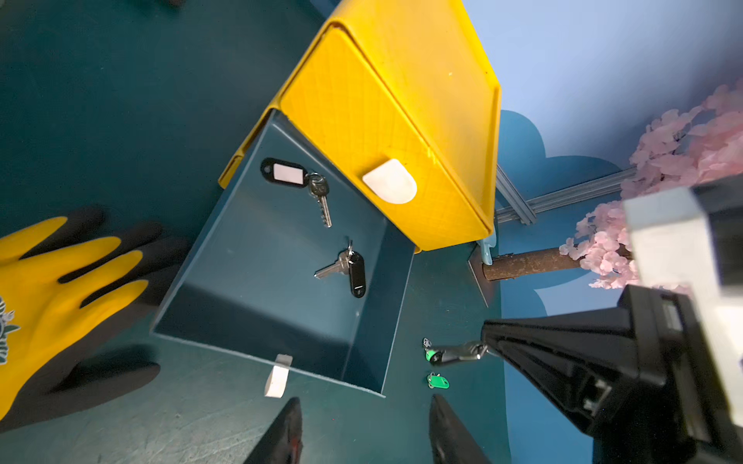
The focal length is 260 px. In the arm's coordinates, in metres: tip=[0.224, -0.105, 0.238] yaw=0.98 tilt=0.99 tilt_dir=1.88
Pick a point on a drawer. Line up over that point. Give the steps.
Drawer: at (386, 322)
Spot straight below the gripper: (209, 345)
Offset right in the picture ≈ 0.126 m
Offset up in the picture ≈ 0.020 m
Picture right, in the arm's axes = (cos(yaw), sin(yaw)) = (cos(0.98), sin(0.98)) = (0.557, 0.830)
Picture up, in the arm's axes = (-sin(yaw), cos(yaw)) = (-0.830, 0.557)
Move = offset right * picture right + offset up * picture up = 0.126 * (0.557, 0.830) + 0.020 * (-0.830, 0.557) = (0.054, 0.116) m
Target = tip + move = (0.224, -0.105) + (0.054, 0.116) = (0.278, 0.011) m
Length of the move = sqrt(0.054^2 + 0.116^2) = 0.128 m
Lined up already (within 0.02 m)? 0.128 >= 0.02, so no
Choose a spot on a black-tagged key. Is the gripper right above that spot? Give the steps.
Black-tagged key: at (354, 269)
Spot straight below the gripper: (209, 345)
Offset right in the picture ≈ 0.110 m
Offset up in the picture ≈ 0.071 m
Picture right, in the arm's axes = (cos(yaw), sin(yaw)) = (cos(0.98), sin(0.98)) = (0.557, 0.830)
Picture up, in the arm's axes = (-sin(yaw), cos(yaw)) = (-0.830, 0.557)
Move = offset right * picture right + offset up * picture up = 0.110 * (0.557, 0.830) + 0.071 * (-0.830, 0.557) = (0.002, 0.131) m
Target = tip + move = (0.224, -0.105) + (0.002, 0.131) = (0.226, 0.026) m
Length of the move = sqrt(0.002^2 + 0.131^2) = 0.131 m
Lined up (within 0.02 m)? 0.131 >= 0.02, so no
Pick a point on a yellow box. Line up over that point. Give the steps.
Yellow box: at (382, 100)
Spot straight below the gripper: (209, 345)
Offset right in the picture ≈ 0.024 m
Offset up in the picture ≈ 0.140 m
Picture right, in the arm's axes = (cos(yaw), sin(yaw)) = (cos(0.98), sin(0.98)) = (0.557, 0.830)
Picture up, in the arm's axes = (-sin(yaw), cos(yaw)) = (-0.830, 0.557)
Move = offset right * picture right + offset up * picture up = 0.024 * (0.557, 0.830) + 0.140 * (-0.830, 0.557) = (-0.103, 0.098) m
Target = tip + move = (0.224, -0.105) + (-0.103, 0.098) = (0.121, -0.007) m
Length of the move = sqrt((-0.103)^2 + 0.098^2) = 0.142 m
Lined up already (within 0.02 m)? 0.142 >= 0.02, so no
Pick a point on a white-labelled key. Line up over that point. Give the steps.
White-labelled key: at (298, 177)
Spot straight below the gripper: (209, 345)
Offset right in the picture ≈ 0.035 m
Offset up in the picture ≈ 0.147 m
Picture right, in the arm's axes = (cos(yaw), sin(yaw)) = (cos(0.98), sin(0.98)) = (0.557, 0.830)
Picture up, in the arm's axes = (-sin(yaw), cos(yaw)) = (-0.830, 0.557)
Move = offset right * picture right + offset up * picture up = 0.035 * (0.557, 0.830) + 0.147 * (-0.830, 0.557) = (-0.103, 0.111) m
Target = tip + move = (0.224, -0.105) + (-0.103, 0.111) = (0.121, 0.006) m
Length of the move = sqrt((-0.103)^2 + 0.111^2) = 0.151 m
Lined up already (within 0.02 m)? 0.151 >= 0.02, so no
